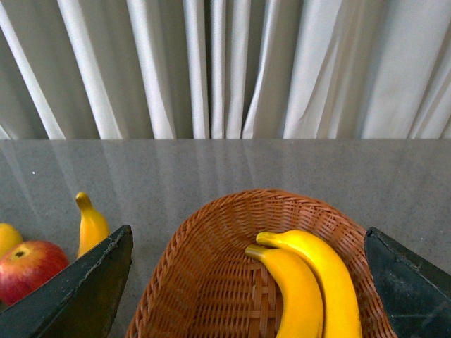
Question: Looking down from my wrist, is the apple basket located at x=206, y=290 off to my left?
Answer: Yes

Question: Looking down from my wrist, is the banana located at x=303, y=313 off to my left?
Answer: No

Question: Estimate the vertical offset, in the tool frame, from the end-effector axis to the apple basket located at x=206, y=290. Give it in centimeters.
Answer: Go 21.6 cm down.

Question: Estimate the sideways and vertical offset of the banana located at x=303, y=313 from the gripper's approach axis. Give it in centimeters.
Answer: Shift 6.4 cm right and 17.4 cm down.

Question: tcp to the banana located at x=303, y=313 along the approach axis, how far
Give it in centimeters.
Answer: About 8.4 cm along the axis.

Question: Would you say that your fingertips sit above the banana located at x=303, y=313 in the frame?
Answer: Yes.

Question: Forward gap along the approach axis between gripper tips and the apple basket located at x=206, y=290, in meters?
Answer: 0.140 m forward.

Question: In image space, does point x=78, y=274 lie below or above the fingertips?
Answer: In the image, point x=78, y=274 is below the fingertips.

